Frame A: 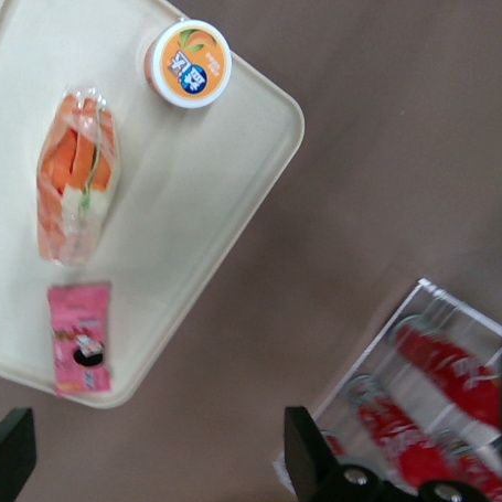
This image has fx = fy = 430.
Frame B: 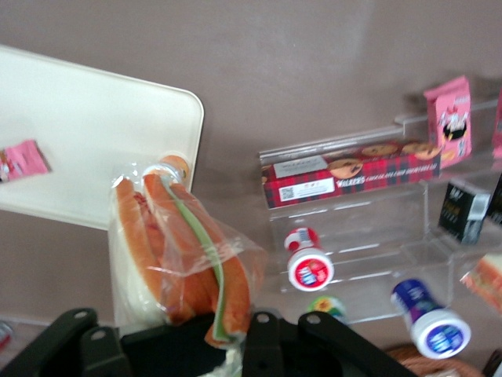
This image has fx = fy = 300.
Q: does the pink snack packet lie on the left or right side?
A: right
